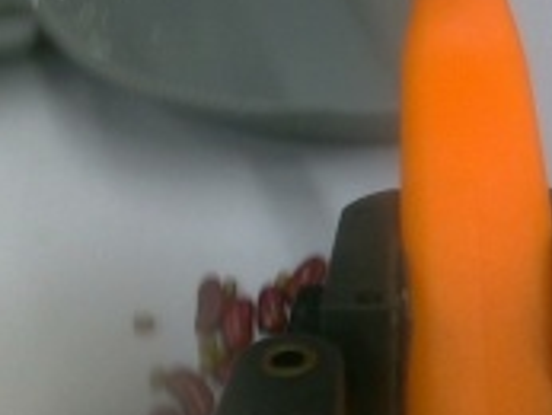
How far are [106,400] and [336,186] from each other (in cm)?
9.2

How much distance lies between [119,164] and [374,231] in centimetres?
16.2

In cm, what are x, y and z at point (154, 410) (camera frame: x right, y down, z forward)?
(-3.0, 5.2, 18.7)

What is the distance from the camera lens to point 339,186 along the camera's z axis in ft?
0.742

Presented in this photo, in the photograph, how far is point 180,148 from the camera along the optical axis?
0.793ft

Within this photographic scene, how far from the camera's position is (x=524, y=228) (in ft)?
0.276

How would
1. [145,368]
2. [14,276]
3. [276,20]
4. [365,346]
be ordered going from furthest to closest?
[276,20], [14,276], [145,368], [365,346]

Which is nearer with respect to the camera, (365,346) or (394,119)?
(365,346)

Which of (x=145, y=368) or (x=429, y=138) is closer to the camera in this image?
(x=429, y=138)

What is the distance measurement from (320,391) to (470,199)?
3.5 cm

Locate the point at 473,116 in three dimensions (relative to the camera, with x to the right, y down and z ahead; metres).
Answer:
(0.027, -0.012, 0.091)

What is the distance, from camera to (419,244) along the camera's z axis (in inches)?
3.43

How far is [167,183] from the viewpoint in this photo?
0.233 metres

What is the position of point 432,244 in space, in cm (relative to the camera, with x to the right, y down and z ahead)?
(2.0, 0.5, 8.6)

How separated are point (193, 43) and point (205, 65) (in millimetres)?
14

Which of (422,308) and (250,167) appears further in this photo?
(250,167)

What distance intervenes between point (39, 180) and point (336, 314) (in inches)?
7.22

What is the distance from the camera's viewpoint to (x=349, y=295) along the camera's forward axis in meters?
0.077

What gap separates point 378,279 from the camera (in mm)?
79

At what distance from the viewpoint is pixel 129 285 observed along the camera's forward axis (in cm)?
21.1

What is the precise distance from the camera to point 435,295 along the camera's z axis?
0.082 meters

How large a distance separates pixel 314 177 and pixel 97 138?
7.5 centimetres

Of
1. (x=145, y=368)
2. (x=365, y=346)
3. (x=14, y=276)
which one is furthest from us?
(x=14, y=276)
